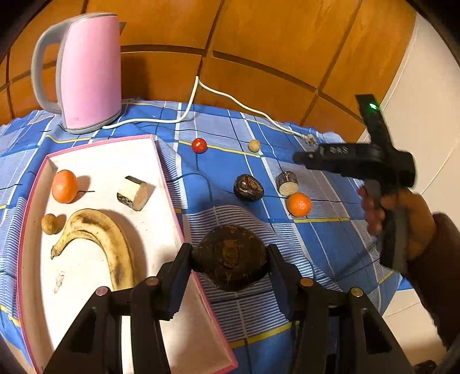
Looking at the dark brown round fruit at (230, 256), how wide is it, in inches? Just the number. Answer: 1.7
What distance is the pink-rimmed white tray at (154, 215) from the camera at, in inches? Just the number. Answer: 7.3
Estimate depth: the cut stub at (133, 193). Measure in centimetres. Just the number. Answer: 16.5
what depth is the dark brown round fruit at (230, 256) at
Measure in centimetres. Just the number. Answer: 9.8
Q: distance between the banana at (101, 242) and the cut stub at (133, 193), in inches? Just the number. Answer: 2.4
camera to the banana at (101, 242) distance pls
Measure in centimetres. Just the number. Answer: 12.5
